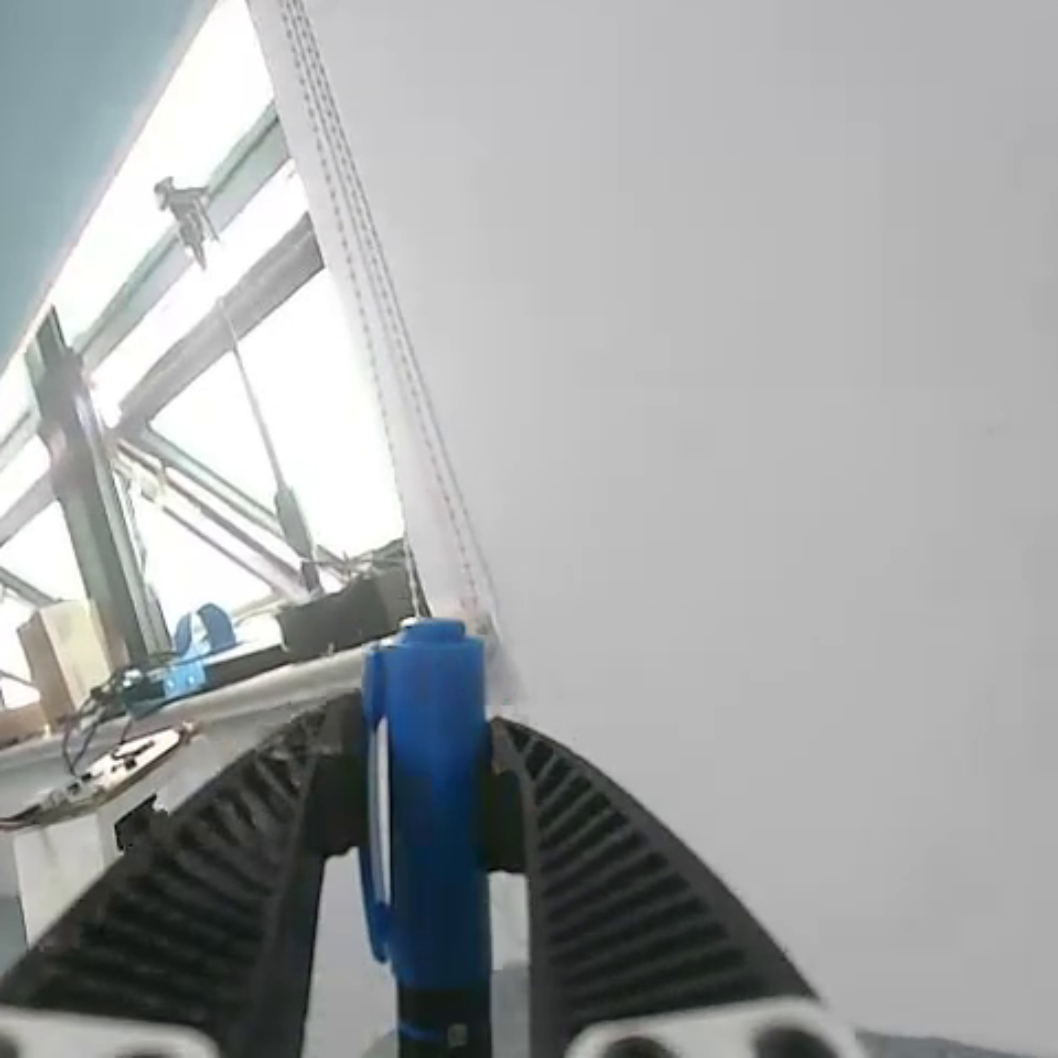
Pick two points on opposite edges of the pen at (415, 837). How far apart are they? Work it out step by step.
Actual span ≈ 1.4 cm
Endpoints: (369, 837), (483, 837)
Apparent span = 483 - 369 = 114 px
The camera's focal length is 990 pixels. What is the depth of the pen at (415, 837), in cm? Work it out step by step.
Depth = focal length × actual span / apparent span = 990 × 1.4 / 114 = 12.2 cm
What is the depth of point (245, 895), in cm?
9.2
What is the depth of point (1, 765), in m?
1.523
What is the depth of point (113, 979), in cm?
8.1
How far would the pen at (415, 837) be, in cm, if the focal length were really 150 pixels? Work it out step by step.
Depth = focal length × actual span / apparent span = 150 × 1.4 / 114 = 1.8 cm
